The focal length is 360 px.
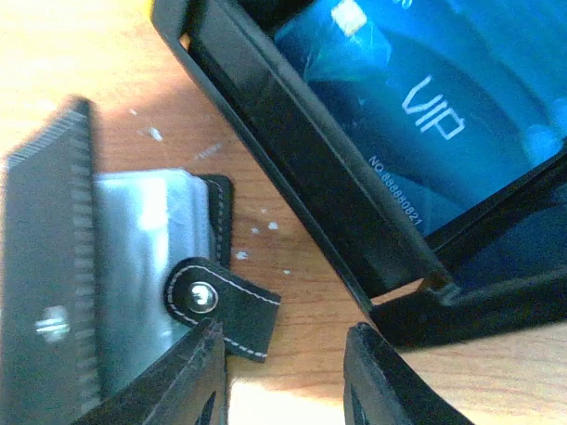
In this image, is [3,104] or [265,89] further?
[3,104]

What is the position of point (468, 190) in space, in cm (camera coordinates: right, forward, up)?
(5.9, 11.6, 0.7)

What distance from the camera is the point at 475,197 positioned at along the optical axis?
0.116 m

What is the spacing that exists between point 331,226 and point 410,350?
1.32 inches

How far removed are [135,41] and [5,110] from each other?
61 mm

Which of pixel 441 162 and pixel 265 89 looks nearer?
pixel 265 89

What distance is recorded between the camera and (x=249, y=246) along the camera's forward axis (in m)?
0.131

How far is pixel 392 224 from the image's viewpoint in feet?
0.273

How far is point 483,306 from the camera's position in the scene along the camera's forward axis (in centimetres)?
6.8

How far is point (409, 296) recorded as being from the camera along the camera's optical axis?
81mm

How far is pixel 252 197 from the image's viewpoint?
133 mm

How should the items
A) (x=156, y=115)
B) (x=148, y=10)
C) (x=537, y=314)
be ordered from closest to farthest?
1. (x=537, y=314)
2. (x=148, y=10)
3. (x=156, y=115)

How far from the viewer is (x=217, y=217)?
0.128 m

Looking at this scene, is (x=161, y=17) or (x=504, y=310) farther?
(x=161, y=17)

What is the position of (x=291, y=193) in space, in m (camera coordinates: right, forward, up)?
(0.002, 0.096, 0.005)

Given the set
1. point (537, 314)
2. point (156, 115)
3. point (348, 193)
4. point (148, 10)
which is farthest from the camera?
point (156, 115)

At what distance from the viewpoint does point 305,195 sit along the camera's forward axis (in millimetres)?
93

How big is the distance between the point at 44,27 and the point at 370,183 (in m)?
0.154

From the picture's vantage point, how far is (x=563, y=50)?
0.374ft

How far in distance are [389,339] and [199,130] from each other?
99mm

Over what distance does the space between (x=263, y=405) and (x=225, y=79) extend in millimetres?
107

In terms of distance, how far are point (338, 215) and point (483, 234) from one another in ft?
0.197

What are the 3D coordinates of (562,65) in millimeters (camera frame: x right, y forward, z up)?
(88, 113, 46)
